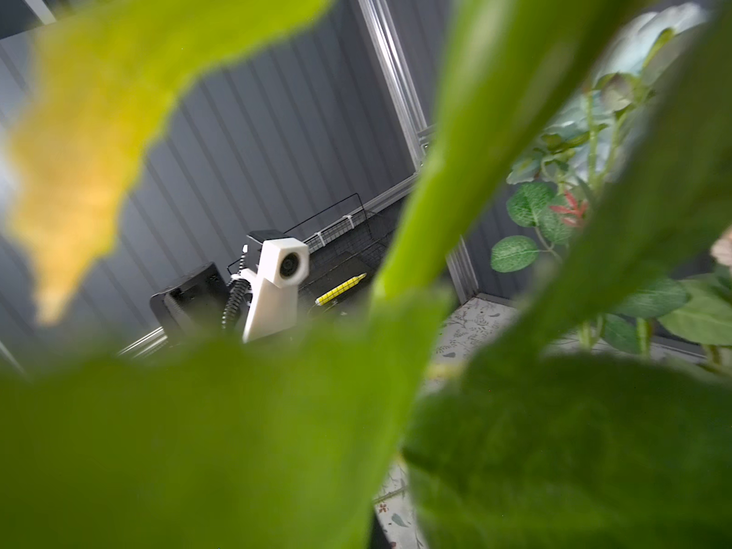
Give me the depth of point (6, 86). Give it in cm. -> About 44.9 centimetres from the camera.
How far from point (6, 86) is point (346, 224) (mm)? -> Roughly 687 millimetres in a straight line.
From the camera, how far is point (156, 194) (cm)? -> Somewhere near 59.2 centimetres.
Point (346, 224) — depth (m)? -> Around 0.797 metres.
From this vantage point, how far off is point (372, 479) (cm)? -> Estimated at 7.8 centimetres.
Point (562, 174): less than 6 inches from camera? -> No
